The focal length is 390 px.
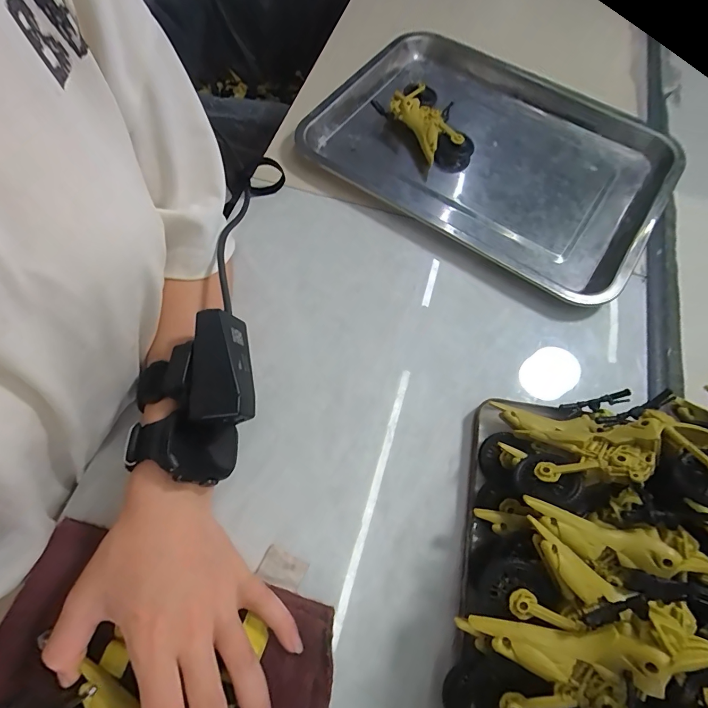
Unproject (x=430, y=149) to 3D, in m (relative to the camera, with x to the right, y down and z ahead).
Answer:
(0.078, -0.208, 0.402)

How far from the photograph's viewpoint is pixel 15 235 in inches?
6.28

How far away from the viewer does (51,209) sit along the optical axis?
17.0 cm

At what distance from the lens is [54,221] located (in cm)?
17.2

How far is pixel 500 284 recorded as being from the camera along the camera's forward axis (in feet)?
1.19

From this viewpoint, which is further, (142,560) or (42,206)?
(142,560)

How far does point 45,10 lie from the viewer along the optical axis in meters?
0.17

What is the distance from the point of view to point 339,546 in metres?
0.27

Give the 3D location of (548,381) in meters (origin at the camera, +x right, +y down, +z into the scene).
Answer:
(0.167, 0.024, 0.340)

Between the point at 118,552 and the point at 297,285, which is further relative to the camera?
the point at 297,285

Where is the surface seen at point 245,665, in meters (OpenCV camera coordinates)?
(-0.060, 0.172, 0.217)

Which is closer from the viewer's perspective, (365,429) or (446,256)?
(365,429)

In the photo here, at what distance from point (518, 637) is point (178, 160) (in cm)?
33.4

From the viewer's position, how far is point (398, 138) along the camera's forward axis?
42.4cm

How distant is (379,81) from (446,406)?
389 mm

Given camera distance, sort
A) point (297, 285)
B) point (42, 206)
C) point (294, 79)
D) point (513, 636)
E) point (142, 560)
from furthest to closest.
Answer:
point (294, 79) > point (297, 285) > point (142, 560) > point (513, 636) > point (42, 206)

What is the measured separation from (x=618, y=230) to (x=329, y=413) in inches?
13.58

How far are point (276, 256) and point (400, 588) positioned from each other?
28.9 cm

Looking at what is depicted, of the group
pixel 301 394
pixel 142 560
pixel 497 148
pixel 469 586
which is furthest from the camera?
pixel 497 148

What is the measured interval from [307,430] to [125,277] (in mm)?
161

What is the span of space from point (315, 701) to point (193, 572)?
0.339 feet

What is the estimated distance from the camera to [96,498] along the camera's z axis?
0.964 ft

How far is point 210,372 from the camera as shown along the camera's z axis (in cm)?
23.4
